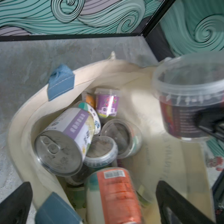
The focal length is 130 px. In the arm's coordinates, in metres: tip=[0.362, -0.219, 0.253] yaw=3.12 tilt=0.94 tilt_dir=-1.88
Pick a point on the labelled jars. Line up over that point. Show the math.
Labelled jars: pixel (64, 139)
Spot straight below the gripper: (57, 177)
Error right in the image ≈ -0.014 m, after correcting for the viewing angle (in raw pixels, the point is right of the landing spot)
Error up in the image ≈ 0.049 m
Image right, in the arm's axes = (cos(yaw), sin(yaw)) = (cos(3.12), sin(3.12)) = (-1.000, 0.022)
Image up, in the arm's axes = (-sin(yaw), cos(yaw)) = (-0.022, -1.000)
Move = error right × image right + error up × image up = -0.014 × (-1.000, 0.022) + 0.049 × (-0.022, -1.000) = (0.013, -0.049) m
Goal = tip + move = (0.362, -0.219) + (0.013, -0.049) = (0.375, -0.268) m
Distance to move = √(0.013² + (-0.049)²) = 0.051 m
Lined up before moving (within 0.02 m)? 0.051 ≥ 0.02, so no
